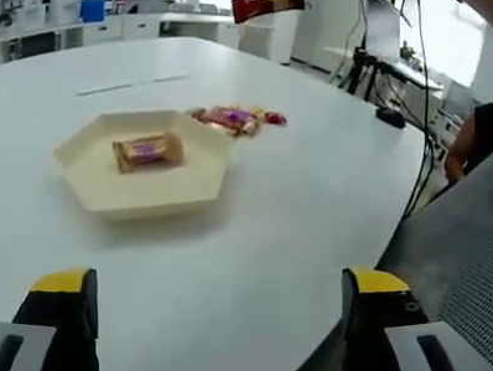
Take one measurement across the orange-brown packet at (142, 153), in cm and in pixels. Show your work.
Actual span ≈ 7.8 cm
Edges: (116, 159), (182, 146)
Span in the image = √((182 - 116)² + (159 - 146)²) = 67 px
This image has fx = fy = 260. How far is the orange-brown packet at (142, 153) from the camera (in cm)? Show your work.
Distance = focal length · actual span / span in the image = 260 · 7.8 / 67 = 30.3 cm
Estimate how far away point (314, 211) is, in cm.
27.6
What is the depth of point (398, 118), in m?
0.579
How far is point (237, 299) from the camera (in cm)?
18.2
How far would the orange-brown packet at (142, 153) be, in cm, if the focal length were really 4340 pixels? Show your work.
Distance = focal length · actual span / span in the image = 4340 · 7.8 / 67 = 505.3 cm
